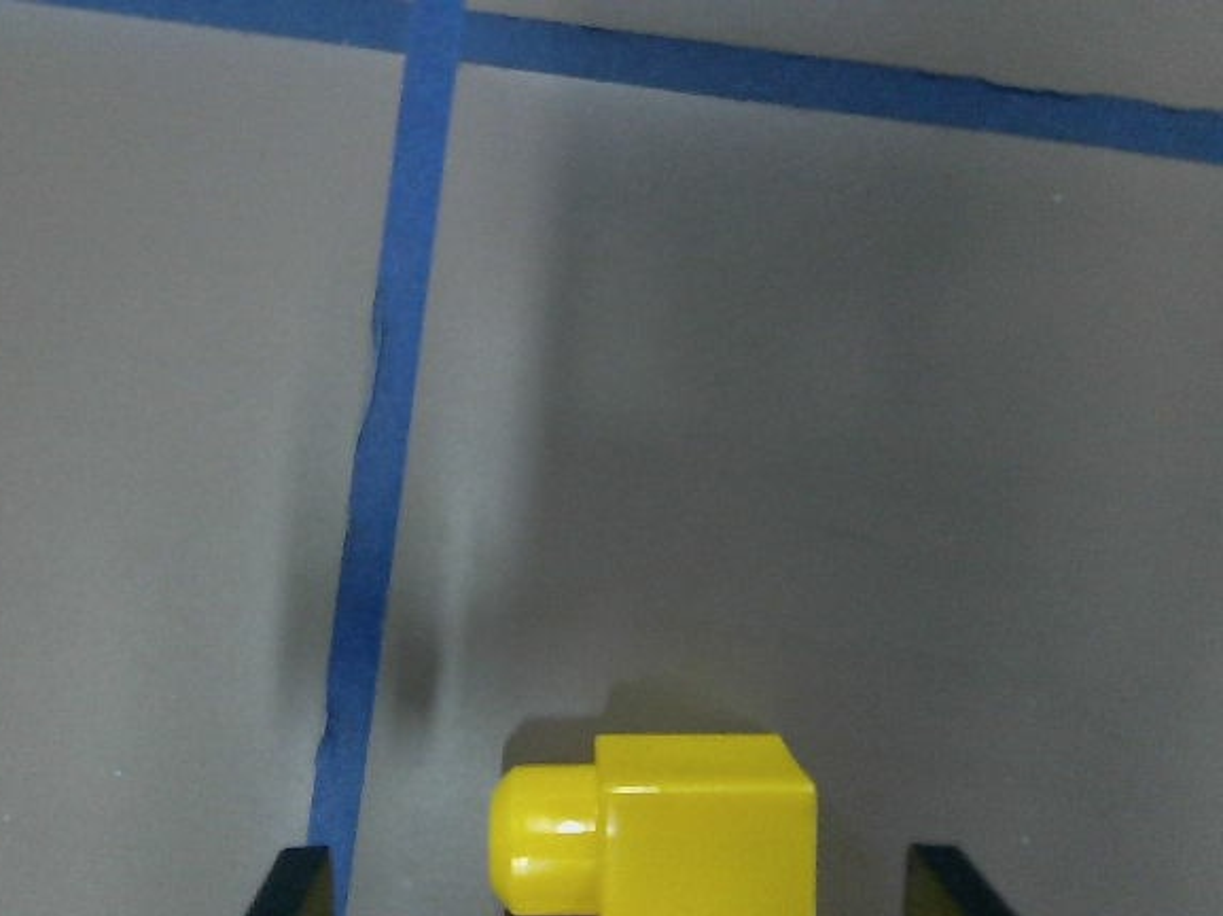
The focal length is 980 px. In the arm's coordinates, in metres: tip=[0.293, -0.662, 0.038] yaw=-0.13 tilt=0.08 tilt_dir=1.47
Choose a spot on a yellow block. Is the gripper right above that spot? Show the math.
Yellow block: at (679, 842)
Where the gripper would land: (623, 843)
Gap right in the image ≈ 0.010 m
Gap up in the image ≈ 0.000 m
Image right, in the arm's axes = (cos(yaw), sin(yaw)) = (cos(-0.13), sin(-0.13)) = (0.992, -0.130)
Image up, in the arm's axes = (-sin(yaw), cos(yaw)) = (0.130, 0.992)
Move = gap right × image right + gap up × image up = 0.010 × (0.992, -0.130) + 0.000 × (0.130, 0.992) = (0.010, -0.001) m
Goal = tip + move = (0.293, -0.662) + (0.010, -0.001) = (0.303, -0.663) m
Length of the move = √(0.010² + (-0.001)²) = 0.010 m
Lined up (within 0.02 m)? 0.010 < 0.02, so yes
